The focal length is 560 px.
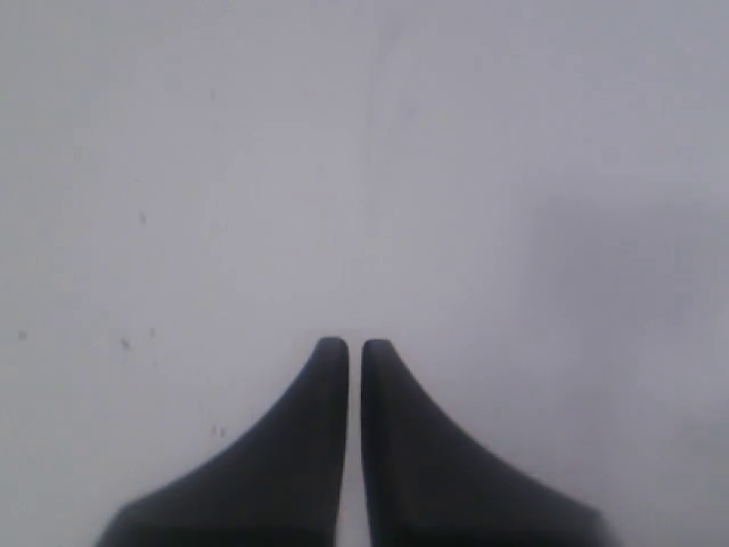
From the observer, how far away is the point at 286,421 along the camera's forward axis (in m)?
0.08

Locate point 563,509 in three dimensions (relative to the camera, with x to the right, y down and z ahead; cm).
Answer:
(1.9, 2.5, 5.4)

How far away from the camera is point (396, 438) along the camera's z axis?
0.07m

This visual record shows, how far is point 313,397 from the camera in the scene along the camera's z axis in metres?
0.09

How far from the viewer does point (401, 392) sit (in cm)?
8.9

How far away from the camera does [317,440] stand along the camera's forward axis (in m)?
0.08

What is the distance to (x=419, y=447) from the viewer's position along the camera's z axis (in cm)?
7.1

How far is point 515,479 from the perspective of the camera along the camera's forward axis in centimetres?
6.1

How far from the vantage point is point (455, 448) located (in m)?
0.07

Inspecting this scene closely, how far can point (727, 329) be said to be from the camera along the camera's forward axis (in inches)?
7.46

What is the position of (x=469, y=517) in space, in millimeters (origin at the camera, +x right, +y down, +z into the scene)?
(10, 25, 52)
